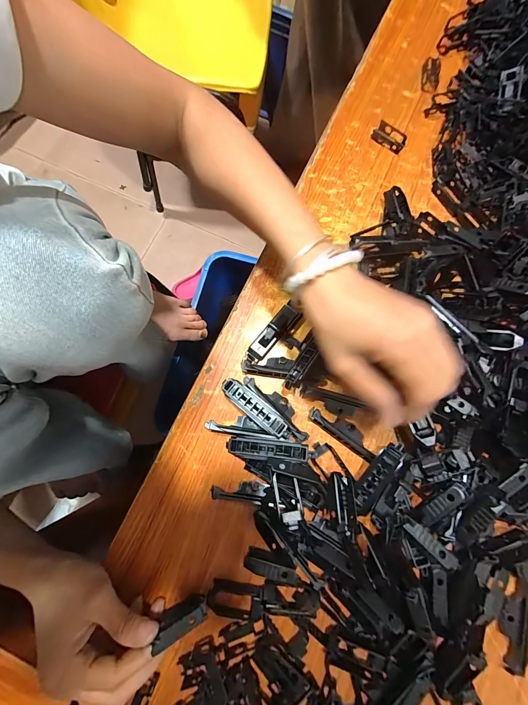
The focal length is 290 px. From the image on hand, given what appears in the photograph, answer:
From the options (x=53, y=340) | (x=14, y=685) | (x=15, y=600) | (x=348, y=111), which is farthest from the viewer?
(x=348, y=111)

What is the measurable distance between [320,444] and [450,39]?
1.772 ft

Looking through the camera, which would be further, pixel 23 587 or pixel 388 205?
pixel 388 205

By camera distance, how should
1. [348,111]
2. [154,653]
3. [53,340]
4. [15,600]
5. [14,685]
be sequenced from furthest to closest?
[348,111]
[15,600]
[14,685]
[154,653]
[53,340]

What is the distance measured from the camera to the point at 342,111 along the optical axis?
1.197 feet

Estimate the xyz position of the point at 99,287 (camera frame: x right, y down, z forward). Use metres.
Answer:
(-0.101, -0.040, 0.180)

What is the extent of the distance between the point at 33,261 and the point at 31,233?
0.018m

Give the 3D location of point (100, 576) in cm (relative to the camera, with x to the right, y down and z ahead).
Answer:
(-13.2, 18.0, 23.7)

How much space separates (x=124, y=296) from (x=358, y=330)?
6.09 inches

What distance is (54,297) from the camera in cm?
16.6

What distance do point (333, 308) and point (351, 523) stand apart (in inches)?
7.63

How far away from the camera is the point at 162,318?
0.498 metres

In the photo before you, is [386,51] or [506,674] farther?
[386,51]

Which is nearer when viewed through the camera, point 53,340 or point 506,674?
point 53,340

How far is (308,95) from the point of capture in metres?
0.783

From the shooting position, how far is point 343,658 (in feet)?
0.801

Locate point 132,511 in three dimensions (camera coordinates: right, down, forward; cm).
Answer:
(-12.3, 14.9, 27.5)

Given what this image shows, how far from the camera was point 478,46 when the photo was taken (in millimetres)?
371

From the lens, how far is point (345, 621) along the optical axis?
0.834ft

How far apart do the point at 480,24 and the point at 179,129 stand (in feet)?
1.413

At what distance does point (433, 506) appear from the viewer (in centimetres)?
24.1

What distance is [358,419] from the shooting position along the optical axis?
292mm

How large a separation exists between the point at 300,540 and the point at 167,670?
0.155 meters
